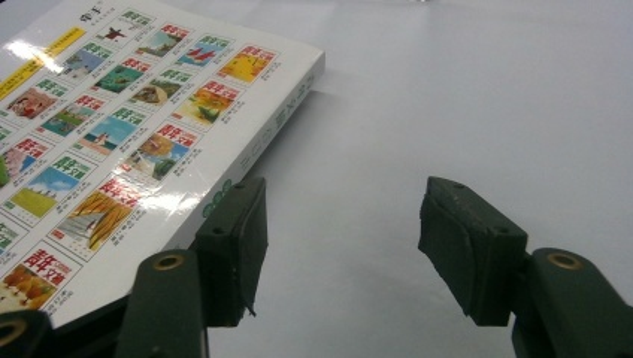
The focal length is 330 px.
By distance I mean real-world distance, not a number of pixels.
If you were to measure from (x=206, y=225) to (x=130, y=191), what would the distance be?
9.0 centimetres

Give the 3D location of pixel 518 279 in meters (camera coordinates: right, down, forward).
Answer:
(0.042, 0.021, 0.067)

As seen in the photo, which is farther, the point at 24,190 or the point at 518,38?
the point at 518,38

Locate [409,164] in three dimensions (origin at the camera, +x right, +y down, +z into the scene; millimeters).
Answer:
(49, -8, 170)

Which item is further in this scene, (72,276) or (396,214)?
(396,214)

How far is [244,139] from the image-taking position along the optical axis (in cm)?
15.5

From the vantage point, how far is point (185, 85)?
0.587ft

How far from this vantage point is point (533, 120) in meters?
0.174

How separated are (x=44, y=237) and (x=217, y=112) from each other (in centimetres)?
9.1

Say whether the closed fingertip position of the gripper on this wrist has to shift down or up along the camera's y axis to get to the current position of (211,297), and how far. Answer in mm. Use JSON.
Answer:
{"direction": "down", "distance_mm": 20}

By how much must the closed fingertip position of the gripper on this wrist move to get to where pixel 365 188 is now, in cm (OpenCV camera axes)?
(1.6, -0.2, 5.3)

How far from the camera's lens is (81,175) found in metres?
0.149

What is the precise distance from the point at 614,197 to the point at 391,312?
0.367 ft

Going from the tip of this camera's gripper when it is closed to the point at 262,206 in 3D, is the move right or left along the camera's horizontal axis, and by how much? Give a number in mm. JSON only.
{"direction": "left", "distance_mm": 24}

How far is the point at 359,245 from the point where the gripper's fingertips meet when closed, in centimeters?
4.4

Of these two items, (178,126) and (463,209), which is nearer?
(463,209)

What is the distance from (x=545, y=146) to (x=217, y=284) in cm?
17.1

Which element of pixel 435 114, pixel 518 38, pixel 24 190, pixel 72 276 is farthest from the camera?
pixel 518 38

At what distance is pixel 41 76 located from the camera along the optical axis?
0.633 ft

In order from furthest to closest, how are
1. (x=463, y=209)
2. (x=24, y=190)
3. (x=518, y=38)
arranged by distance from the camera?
(x=518, y=38) → (x=24, y=190) → (x=463, y=209)

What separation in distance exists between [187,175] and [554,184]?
0.169 metres

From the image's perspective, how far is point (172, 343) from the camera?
47mm

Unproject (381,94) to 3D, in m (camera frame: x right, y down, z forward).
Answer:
(0.041, -0.054, 0.205)

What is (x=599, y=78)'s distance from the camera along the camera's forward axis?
0.185m

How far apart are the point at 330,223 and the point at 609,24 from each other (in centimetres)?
22.8

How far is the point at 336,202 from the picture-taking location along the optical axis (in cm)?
16.3

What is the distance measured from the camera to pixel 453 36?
0.753 ft
